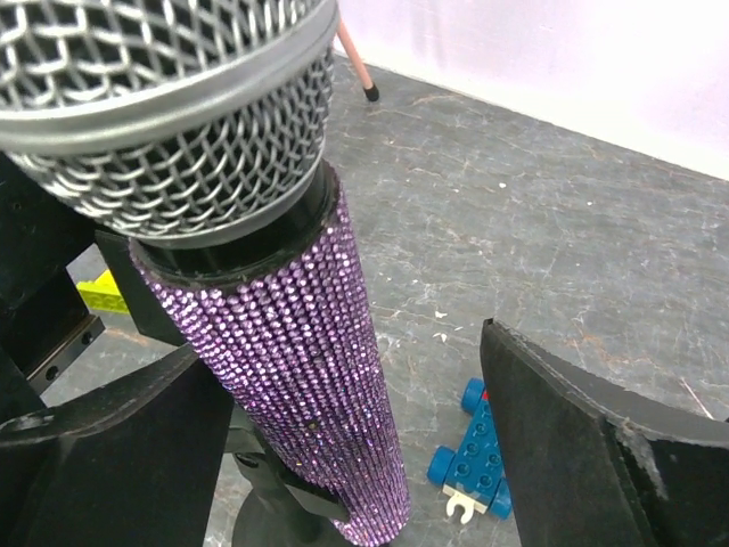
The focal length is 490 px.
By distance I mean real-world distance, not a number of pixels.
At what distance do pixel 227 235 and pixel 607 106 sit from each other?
0.67 metres

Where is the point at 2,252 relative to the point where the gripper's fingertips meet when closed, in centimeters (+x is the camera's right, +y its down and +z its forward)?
(-11.7, -2.4, 1.1)

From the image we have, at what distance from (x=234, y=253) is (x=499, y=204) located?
20.28 inches

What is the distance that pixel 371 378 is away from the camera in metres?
0.12

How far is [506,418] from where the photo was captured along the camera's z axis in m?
0.12

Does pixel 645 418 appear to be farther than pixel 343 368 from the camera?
No

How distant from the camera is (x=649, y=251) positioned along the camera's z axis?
50.1 centimetres

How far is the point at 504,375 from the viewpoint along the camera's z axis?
0.413ft

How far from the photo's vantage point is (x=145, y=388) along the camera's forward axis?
0.304 ft

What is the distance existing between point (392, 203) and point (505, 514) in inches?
13.58

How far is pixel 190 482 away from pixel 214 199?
0.231 ft

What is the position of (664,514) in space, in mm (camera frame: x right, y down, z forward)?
(37, 30, 60)

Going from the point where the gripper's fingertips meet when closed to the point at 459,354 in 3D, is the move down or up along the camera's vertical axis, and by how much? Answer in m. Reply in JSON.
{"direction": "down", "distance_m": 0.055}

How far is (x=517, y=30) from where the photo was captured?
0.63 meters

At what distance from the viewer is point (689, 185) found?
0.56 metres

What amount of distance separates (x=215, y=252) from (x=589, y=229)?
52.3 centimetres

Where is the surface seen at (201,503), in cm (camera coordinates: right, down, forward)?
(-3.8, 5.3, 11.3)

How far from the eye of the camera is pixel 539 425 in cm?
10.1

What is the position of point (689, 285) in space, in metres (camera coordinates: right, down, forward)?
(0.314, 0.012, 0.472)

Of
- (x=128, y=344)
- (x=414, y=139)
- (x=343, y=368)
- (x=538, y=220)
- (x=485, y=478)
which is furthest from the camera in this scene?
(x=414, y=139)

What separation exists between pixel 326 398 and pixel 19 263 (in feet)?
0.41

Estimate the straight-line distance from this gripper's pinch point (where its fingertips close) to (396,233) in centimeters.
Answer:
39.4

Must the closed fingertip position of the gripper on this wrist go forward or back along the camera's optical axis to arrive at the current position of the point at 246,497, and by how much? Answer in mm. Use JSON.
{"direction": "forward", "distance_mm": 207}

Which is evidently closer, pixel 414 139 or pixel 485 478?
pixel 485 478

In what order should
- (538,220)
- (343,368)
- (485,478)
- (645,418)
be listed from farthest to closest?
1. (538,220)
2. (485,478)
3. (343,368)
4. (645,418)

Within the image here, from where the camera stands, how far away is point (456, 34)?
2.257ft

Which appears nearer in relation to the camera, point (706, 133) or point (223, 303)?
point (223, 303)
